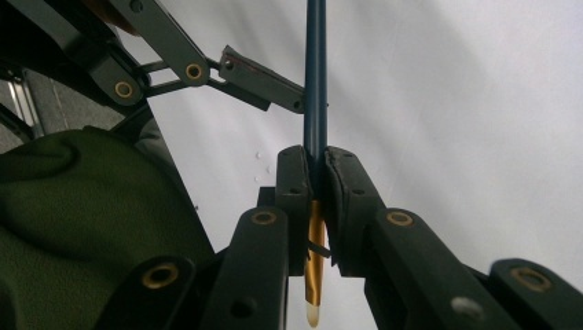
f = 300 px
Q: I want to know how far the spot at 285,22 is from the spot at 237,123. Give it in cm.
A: 7.2 cm
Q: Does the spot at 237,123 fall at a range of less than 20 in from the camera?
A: Yes
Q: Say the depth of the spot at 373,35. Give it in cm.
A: 17.8 cm
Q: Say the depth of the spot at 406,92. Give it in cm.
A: 17.0 cm
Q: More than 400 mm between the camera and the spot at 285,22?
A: No
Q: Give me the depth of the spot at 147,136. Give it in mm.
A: 362 mm
